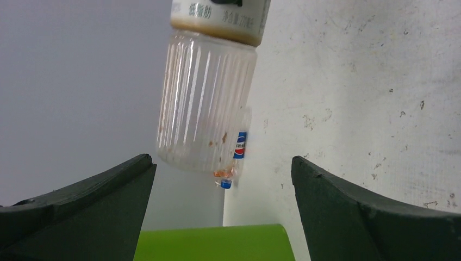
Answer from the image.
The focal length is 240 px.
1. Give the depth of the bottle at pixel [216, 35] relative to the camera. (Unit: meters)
about 0.116 metres
